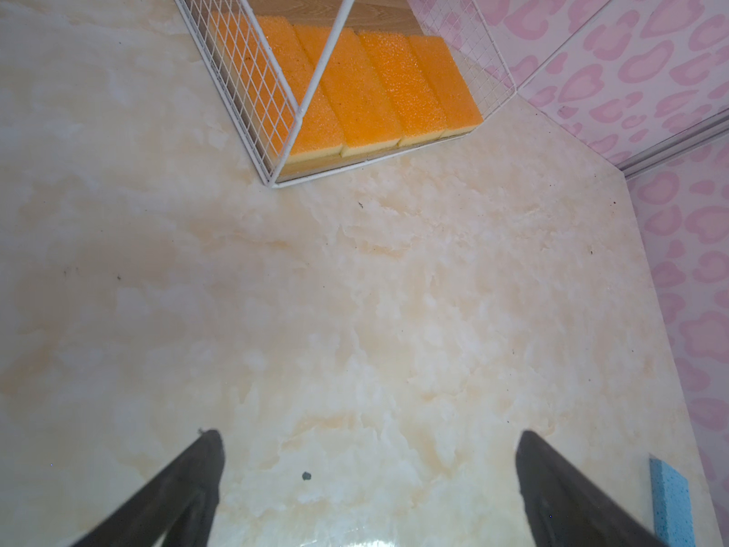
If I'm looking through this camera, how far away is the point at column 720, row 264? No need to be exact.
Roughly 58 centimeters.

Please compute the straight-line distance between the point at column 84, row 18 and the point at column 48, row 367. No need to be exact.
approx 23 centimeters

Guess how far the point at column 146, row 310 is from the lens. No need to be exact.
Close to 19 centimeters.

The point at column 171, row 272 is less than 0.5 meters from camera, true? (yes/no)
Yes

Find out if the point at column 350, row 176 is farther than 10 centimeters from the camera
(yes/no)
Yes

